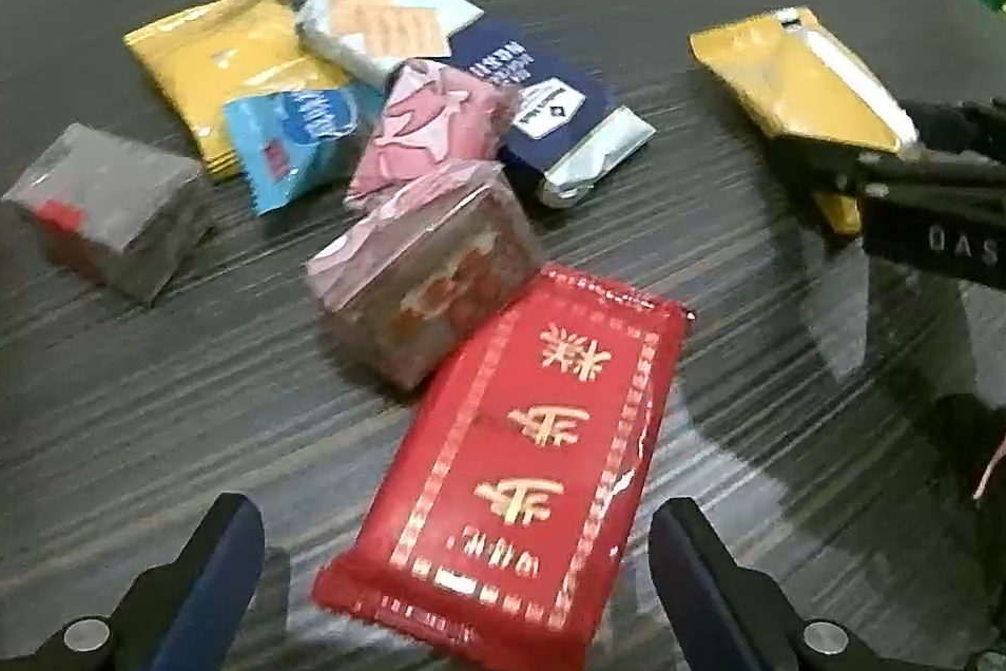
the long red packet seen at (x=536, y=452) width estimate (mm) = 54
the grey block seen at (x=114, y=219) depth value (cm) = 15.7
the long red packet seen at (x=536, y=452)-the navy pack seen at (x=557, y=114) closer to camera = long red packet
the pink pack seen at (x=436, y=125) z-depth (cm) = 15.9
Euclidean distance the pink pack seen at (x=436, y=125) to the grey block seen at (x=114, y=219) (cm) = 9.0
